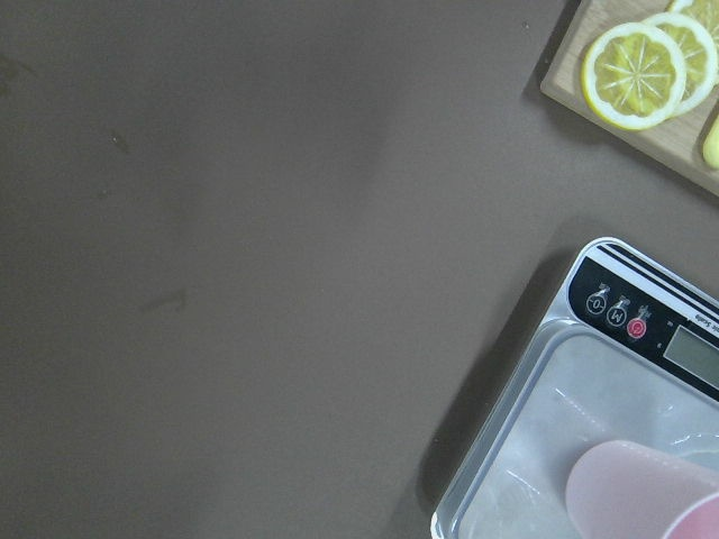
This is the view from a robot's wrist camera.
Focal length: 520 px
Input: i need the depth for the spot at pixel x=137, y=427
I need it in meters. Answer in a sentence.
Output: The distance from the camera to the spot at pixel x=137, y=427 is 0.291 m.
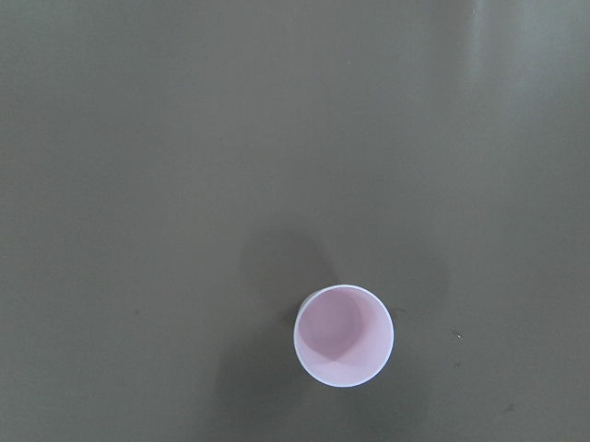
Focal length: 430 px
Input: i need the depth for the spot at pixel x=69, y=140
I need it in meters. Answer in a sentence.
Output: The distance from the camera to the spot at pixel x=69, y=140 is 0.398 m.
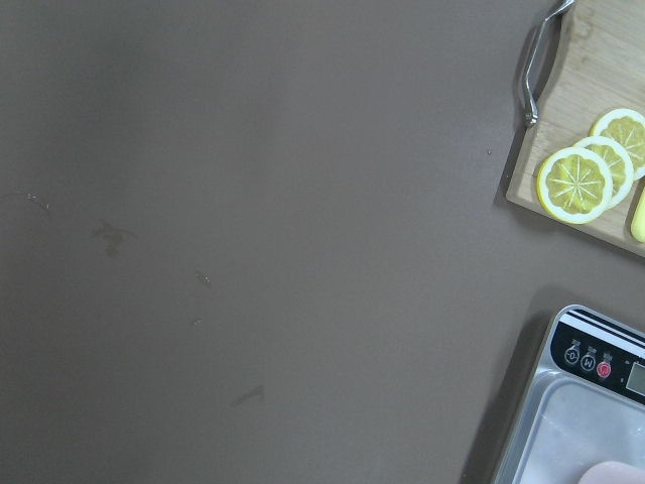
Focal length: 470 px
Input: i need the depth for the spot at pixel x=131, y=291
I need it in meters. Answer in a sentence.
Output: The distance from the camera to the spot at pixel x=131, y=291 is 0.326 m.
